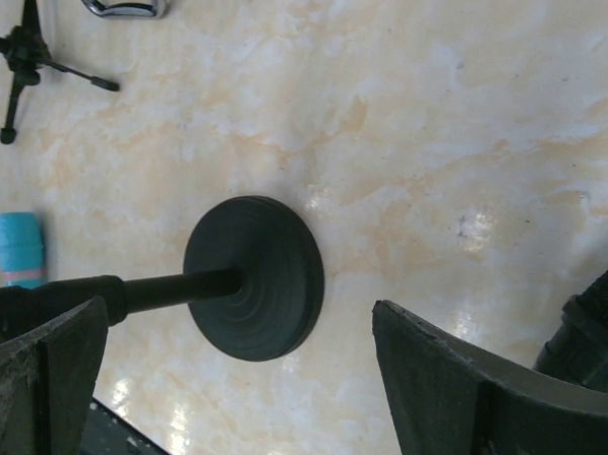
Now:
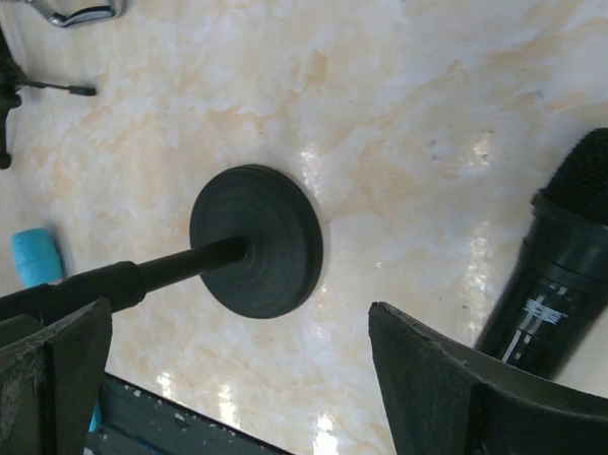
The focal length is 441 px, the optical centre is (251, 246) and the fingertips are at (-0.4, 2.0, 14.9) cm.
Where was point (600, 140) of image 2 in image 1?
out of view
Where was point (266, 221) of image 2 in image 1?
[269, 260]
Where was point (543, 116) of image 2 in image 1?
[586, 218]
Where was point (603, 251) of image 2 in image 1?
out of view
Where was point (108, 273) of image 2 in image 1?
[90, 286]
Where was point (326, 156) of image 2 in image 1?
[346, 207]
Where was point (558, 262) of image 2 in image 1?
[583, 381]
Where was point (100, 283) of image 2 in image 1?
[79, 295]
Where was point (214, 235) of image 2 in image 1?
[210, 262]
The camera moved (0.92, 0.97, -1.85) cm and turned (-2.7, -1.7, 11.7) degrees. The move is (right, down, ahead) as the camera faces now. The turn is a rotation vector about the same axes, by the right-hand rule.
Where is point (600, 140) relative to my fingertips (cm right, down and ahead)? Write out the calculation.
Same point in image 1: out of view, so can't triangulate
Depth by eye ≈ 16.4 cm
Right of the camera ≈ 13.2 cm
Down from the camera ≈ -4.0 cm
From the fingertips = (right, down, depth) − fingertips = (13.2, -4.0, 16.4) − (-0.4, 2.0, 14.9) = (13.6, -6.0, 1.5) cm
Between the fingers? no
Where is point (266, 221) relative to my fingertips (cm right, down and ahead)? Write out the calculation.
Same point in image 1: (269, 260)
Lens distortion: small
Corrected for the turn = (269, 260) rotated by (2.7, 1.7, -11.7) degrees = (282, 234)
Shift in x = 282 − 266 = 16 px
Pixels from centre = 282 − 251 = 31 px
Depth = (focal length × move right − pixels from centre × move ahead) / shift = (441 × 0.92 − 31 × (-1.85)) / 16 = (405.72 − (-57.35)) / 16 = 463.07 / 16 = 28.9 cm
Right of the camera = (x − centre x) × depth / focal length = (266 − 251) × 28.9 / 441 = 1.0 cm
Down from the camera = (y − centre y) × depth / focal length = (221 − 246) × 28.9 / 441 = -1.6 cm
From the fingertips = (right, down, depth) − fingertips = (1.0, -1.6, 28.9) − (-0.4, 2.0, 14.9) = (1.4, -3.6, 14.0) cm
Between the fingers? no
